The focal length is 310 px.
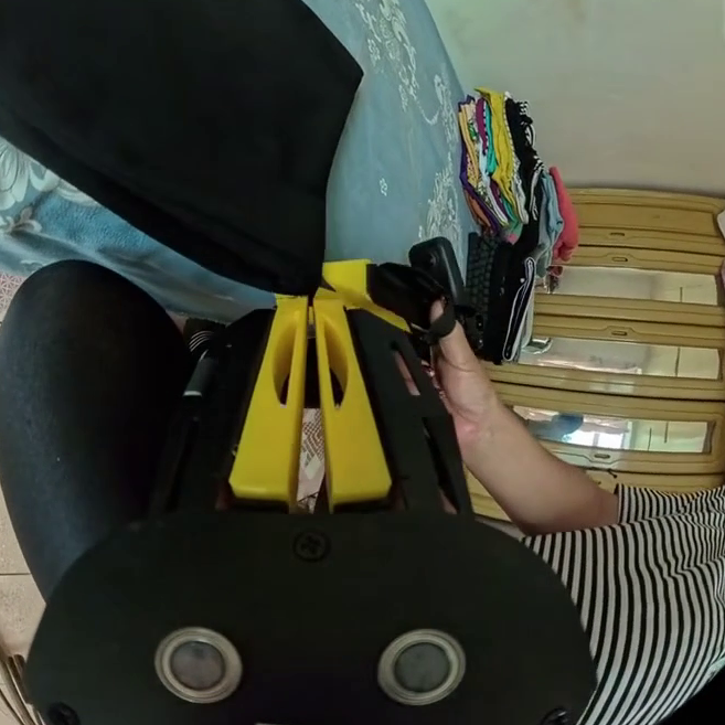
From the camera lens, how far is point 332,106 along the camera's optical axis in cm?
31.4

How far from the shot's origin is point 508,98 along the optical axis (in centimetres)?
91.7

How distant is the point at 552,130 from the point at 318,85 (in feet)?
6.164

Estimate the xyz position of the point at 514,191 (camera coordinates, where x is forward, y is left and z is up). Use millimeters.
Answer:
(1034, -625, 634)

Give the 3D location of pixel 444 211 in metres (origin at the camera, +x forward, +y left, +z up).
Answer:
(0.870, -0.265, 0.450)

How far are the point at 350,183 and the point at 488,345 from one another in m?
0.992

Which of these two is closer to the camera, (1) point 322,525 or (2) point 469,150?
(1) point 322,525

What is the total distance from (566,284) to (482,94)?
1487 mm

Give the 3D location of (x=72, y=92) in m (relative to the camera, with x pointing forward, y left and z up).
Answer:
(0.078, 0.164, 0.152)

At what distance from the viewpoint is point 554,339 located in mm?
1972

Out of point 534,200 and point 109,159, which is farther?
point 534,200

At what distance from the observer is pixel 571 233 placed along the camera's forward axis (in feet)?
4.716

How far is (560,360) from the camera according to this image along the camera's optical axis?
1.959 m

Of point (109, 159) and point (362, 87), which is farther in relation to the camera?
point (362, 87)

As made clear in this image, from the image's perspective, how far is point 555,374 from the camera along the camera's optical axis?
1.937m

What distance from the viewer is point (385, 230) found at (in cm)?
52.9

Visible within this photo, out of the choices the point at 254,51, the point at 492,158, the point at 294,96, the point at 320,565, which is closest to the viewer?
the point at 320,565

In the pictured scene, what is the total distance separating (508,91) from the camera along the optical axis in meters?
1.121

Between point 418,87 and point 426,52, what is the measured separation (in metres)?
0.276

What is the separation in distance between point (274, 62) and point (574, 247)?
1864 millimetres

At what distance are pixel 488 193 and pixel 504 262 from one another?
0.945 ft

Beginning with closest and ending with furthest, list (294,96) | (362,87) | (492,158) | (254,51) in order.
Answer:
1. (254,51)
2. (294,96)
3. (362,87)
4. (492,158)

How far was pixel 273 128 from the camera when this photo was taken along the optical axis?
240mm
